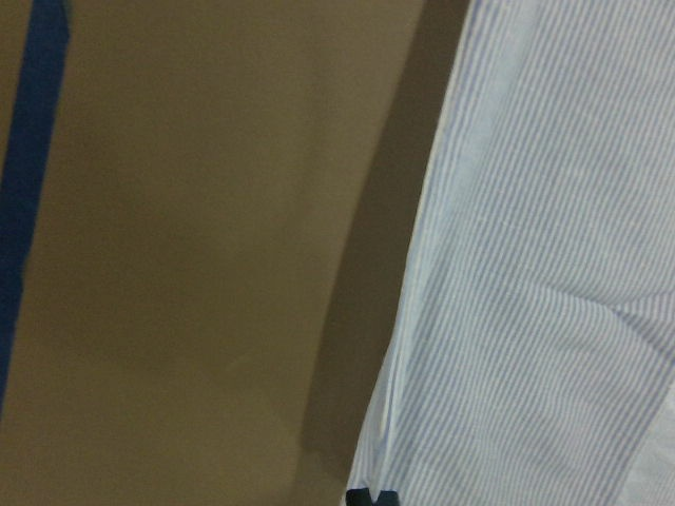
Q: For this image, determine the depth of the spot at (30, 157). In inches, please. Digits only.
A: 5.0
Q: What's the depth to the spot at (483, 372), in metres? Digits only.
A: 0.169
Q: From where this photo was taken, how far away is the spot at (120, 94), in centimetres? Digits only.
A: 12.9
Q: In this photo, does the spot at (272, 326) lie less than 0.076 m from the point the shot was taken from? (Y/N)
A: N
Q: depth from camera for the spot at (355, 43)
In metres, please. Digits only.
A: 0.139
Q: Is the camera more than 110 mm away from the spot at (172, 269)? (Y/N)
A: Y
